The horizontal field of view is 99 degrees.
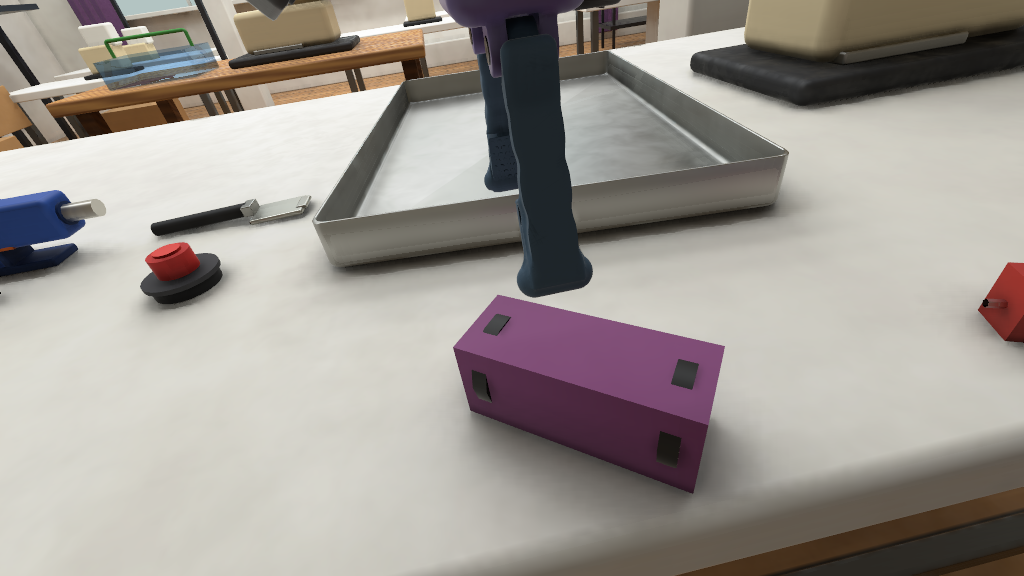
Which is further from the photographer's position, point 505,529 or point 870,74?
point 870,74

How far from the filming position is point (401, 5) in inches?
229.54

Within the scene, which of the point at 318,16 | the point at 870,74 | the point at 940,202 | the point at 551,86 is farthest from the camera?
the point at 318,16

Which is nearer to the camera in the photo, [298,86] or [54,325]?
[54,325]

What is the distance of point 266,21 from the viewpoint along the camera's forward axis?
2.120 m

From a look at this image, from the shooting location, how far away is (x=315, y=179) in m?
0.705

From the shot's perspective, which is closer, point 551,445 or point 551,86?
point 551,86

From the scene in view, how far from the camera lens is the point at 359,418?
0.299 meters

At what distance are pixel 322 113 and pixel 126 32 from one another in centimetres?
534.9

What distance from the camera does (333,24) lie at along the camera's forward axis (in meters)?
2.242

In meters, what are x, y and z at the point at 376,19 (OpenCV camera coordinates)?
(-1.804, -3.574, 5.870)

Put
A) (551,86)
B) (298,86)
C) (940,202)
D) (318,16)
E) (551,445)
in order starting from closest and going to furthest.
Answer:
1. (551,86)
2. (551,445)
3. (940,202)
4. (318,16)
5. (298,86)

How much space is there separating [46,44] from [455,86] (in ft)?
24.806

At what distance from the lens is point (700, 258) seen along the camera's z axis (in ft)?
1.315

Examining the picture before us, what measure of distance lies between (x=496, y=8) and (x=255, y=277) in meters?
0.436

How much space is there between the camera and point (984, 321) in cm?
30.1

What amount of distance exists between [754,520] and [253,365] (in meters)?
0.363

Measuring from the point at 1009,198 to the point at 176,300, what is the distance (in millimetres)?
819

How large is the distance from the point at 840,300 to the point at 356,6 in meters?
6.936

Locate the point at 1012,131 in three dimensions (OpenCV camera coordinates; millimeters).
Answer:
(606, -190, 534)

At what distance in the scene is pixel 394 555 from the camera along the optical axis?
22.5cm

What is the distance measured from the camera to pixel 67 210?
1.755 ft

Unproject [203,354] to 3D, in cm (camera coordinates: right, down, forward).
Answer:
(-26.4, 5.7, 37.7)
